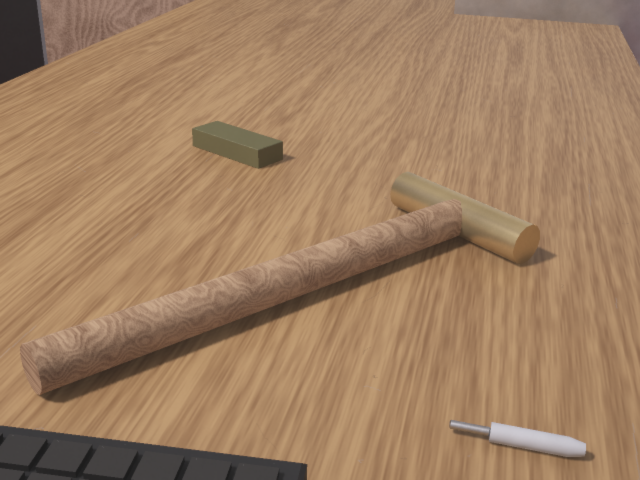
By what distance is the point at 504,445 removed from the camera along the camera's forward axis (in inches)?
13.70

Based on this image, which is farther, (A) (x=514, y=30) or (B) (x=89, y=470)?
(A) (x=514, y=30)

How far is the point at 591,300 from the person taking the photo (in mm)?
464

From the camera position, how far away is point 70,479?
0.979ft

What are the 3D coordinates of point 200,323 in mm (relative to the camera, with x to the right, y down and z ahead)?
(-61, 43, 405)

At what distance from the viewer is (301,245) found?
0.517m

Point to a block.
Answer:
(238,144)

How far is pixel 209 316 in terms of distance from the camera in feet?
1.339

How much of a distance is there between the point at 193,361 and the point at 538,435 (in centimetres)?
16.9

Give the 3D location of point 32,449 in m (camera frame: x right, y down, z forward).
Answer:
(-0.113, 0.083, 0.312)

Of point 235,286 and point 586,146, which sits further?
point 586,146

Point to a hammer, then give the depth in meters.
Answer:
(276, 282), 0.432 meters

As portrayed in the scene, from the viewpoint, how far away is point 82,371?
0.370 meters

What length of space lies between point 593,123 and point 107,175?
0.464m

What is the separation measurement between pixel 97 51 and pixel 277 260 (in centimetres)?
64.2

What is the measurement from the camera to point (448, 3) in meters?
1.366

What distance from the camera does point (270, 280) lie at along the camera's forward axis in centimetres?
43.1

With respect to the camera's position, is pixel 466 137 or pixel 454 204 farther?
pixel 466 137

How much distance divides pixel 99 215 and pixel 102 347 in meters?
0.196
